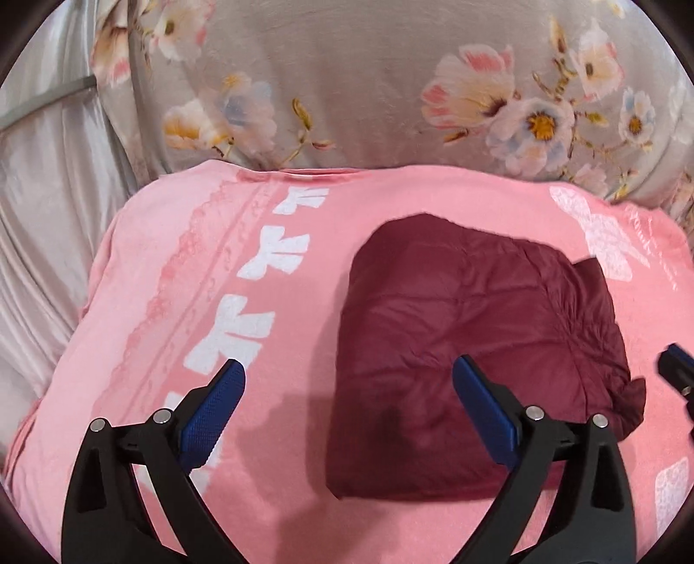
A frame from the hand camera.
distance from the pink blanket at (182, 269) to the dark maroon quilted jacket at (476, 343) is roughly 40.2 cm
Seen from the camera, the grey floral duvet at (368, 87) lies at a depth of 36.2 cm.
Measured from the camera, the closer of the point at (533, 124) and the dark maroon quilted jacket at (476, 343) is the dark maroon quilted jacket at (476, 343).
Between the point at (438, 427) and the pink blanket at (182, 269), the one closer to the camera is the point at (438, 427).
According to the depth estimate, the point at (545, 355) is 14.0 cm from the camera.
